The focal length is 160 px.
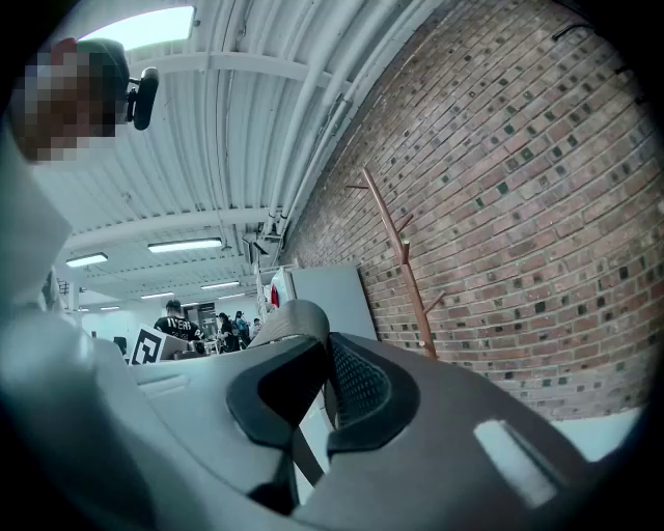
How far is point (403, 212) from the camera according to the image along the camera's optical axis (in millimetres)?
809

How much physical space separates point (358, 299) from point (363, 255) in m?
0.32

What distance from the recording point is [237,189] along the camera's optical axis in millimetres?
1831

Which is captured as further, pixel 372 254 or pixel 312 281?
pixel 372 254

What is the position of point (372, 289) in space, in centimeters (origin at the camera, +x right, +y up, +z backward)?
(29.5, -21.0, -110.4)

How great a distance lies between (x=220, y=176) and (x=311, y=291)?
181.5 cm

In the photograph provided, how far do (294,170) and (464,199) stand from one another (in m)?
1.54

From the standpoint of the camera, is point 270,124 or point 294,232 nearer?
point 270,124

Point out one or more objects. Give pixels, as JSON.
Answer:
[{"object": "strap", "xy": [293, 322]}]

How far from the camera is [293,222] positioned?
8.388ft

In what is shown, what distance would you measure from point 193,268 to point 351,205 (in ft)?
14.40

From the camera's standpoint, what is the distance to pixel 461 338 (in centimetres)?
58.0

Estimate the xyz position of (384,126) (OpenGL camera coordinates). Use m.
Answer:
(0.329, 0.855, -0.780)

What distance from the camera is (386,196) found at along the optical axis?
0.89 metres

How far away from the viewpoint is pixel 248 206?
2231 mm

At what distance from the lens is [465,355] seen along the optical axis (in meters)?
0.55

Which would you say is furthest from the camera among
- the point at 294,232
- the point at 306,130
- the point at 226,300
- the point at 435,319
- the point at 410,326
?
the point at 226,300

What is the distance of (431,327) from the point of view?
72.5 centimetres
